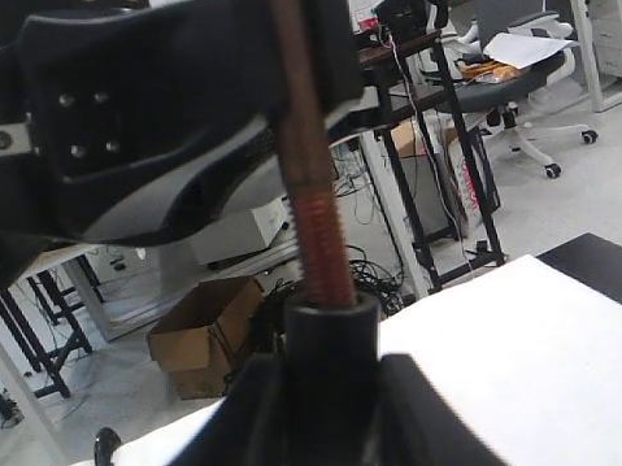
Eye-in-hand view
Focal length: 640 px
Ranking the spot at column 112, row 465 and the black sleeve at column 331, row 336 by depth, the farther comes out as the spot at column 112, row 465.
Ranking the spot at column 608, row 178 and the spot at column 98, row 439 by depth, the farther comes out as the spot at column 608, row 178.
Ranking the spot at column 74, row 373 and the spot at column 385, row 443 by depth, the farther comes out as the spot at column 74, row 373.
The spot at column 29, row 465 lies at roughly 7.1 ft from the camera.
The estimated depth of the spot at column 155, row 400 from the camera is 7.4 ft.
